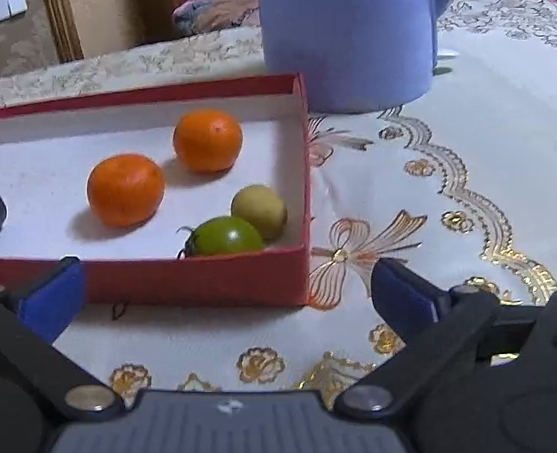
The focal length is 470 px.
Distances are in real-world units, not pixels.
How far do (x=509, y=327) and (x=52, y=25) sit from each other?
1.136 metres

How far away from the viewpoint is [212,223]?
0.207 meters

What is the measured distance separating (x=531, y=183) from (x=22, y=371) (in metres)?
0.277

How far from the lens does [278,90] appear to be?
34.0cm

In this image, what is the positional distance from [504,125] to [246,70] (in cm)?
26.3

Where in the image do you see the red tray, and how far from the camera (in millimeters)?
(200,282), 197 millimeters

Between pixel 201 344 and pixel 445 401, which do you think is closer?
pixel 445 401

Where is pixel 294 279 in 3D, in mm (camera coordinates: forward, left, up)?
(196, -7, -22)

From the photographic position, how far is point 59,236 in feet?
0.858

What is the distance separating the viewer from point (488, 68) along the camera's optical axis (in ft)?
1.319

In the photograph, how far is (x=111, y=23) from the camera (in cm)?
110.4

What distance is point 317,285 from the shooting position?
218mm

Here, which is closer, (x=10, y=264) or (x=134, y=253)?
(x=10, y=264)

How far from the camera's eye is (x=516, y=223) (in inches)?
9.10

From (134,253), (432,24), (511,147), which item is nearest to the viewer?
(134,253)

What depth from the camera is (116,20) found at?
1111 millimetres

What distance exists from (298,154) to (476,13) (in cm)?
44.4

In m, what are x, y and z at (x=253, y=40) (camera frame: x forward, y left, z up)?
(0.542, 0.028, 0.224)
